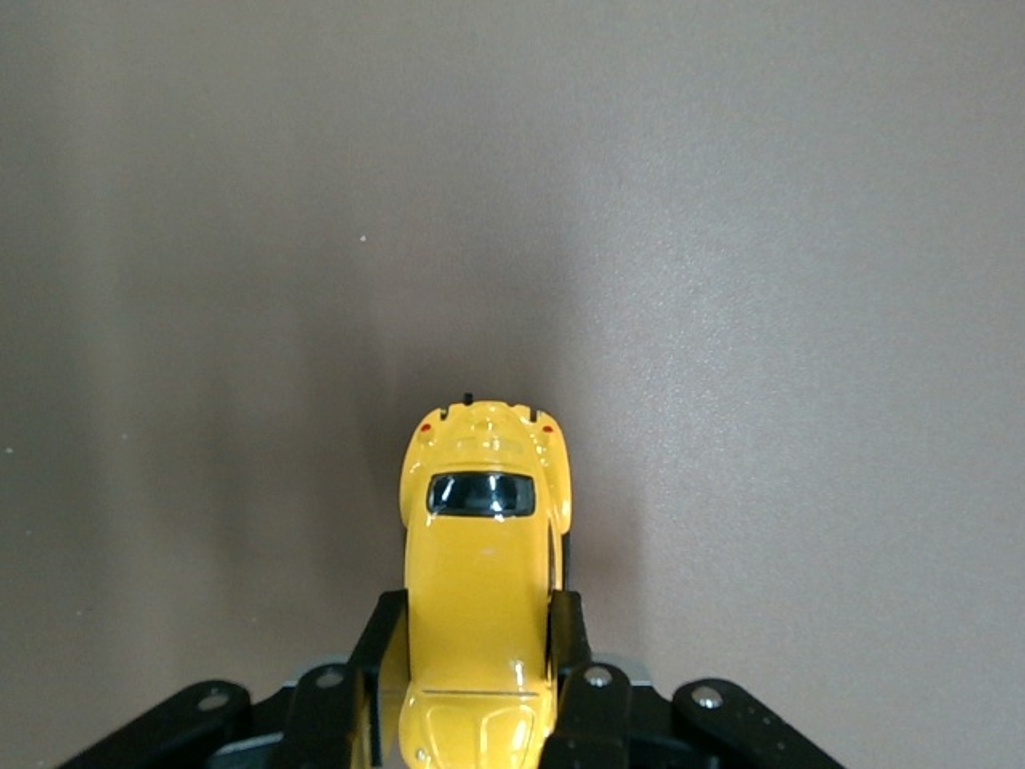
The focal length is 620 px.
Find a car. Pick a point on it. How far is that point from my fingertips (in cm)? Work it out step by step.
Where the fingertips would meet: at (478, 626), depth ≈ 16.4 cm
Car: at (486, 505), depth ≈ 14.8 cm
Forward = object depth - fingertip depth = 14.8 - 16.4 = -1.6 cm
Right of the fingertips ≈ 0.3 cm
Down from the fingertips ≈ -3.5 cm
Total distance = √(forward² + right² + down²) = √((-1.6)² + 0.3² + (-3.5)²) = 3.9 cm
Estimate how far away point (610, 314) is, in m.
0.17
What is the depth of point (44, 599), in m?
0.19
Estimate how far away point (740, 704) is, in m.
0.11
